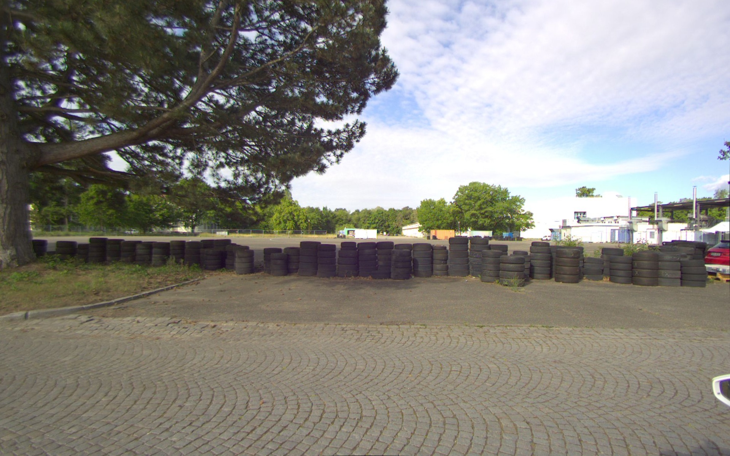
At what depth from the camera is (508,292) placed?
8856 millimetres

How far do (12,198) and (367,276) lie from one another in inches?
365

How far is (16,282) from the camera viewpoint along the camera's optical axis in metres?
7.48

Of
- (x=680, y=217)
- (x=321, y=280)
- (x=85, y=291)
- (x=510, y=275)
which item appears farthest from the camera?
(x=680, y=217)

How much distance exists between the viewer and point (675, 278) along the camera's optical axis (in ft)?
38.9

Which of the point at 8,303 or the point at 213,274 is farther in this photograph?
the point at 213,274

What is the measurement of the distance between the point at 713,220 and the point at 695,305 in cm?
6303

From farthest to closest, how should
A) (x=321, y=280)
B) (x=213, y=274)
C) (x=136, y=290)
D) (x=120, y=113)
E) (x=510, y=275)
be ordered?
1. (x=213, y=274)
2. (x=321, y=280)
3. (x=510, y=275)
4. (x=136, y=290)
5. (x=120, y=113)

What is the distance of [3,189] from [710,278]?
2135 centimetres

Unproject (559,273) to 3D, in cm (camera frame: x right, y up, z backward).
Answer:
(605, -128, -1182)

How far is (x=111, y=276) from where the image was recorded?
8.91 meters

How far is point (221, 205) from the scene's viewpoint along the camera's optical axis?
15.8m

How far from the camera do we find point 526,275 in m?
12.1

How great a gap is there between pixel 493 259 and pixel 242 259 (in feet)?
27.6

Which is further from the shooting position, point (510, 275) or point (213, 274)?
point (213, 274)

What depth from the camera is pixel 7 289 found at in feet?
23.5

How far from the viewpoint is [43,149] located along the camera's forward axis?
989 cm

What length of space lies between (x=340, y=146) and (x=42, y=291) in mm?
8903

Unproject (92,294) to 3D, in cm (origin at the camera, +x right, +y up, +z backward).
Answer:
(-548, -121, -744)

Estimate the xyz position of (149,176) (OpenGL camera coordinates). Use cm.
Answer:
(-629, 152, -1078)

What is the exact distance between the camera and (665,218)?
2581 inches

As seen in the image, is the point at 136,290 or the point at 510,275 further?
the point at 510,275

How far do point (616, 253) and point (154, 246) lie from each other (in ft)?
55.9
